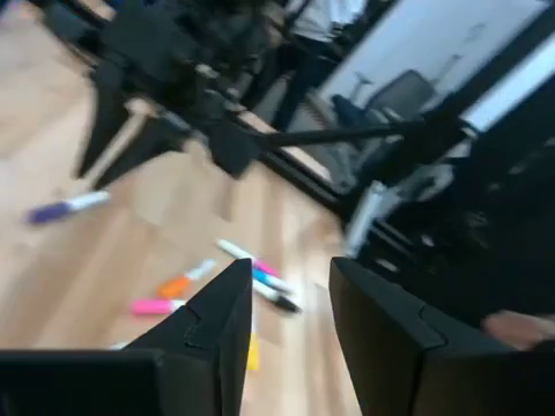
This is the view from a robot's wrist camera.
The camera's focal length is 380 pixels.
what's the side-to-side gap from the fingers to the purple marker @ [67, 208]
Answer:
left by 18.7 centimeters
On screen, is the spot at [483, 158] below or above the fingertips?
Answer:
above
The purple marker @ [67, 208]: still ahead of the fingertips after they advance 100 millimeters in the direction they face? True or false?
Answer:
true
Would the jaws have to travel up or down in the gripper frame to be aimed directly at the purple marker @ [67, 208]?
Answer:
down
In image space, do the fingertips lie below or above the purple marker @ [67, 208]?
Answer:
below
